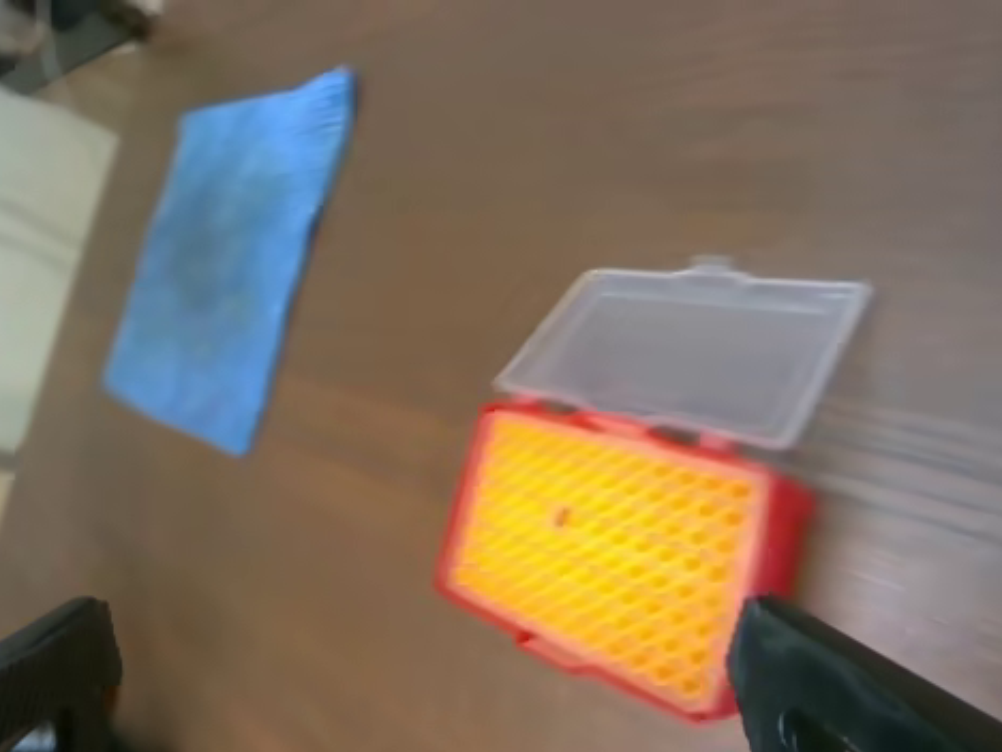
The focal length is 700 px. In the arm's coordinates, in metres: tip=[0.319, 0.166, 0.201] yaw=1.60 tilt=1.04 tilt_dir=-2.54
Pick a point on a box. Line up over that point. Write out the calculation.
Box: at (632, 545)
Going straight down, the gripper lands at: (833, 621)
Gap right in the picture ≈ -0.046 m
Gap up in the picture ≈ 0.023 m
Picture right, in the arm's axes = (cos(yaw), sin(yaw)) = (cos(1.60), sin(1.60)) = (-0.029, 1.000)
Picture up, in the arm's axes = (-sin(yaw), cos(yaw)) = (-1.000, -0.029)
Move = gap right × picture right + gap up × picture up = -0.046 × (-0.029, 1.000) + 0.023 × (-1.000, -0.029) = (-0.022, -0.047) m
New position = tip + move = (0.319, 0.166) + (-0.022, -0.047) = (0.297, 0.119) m
Distance to move = √((-0.022)² + (-0.047)²) = 0.052 m
Lined up before the move (within 0.02 m)? 0.052 ≥ 0.02, so no
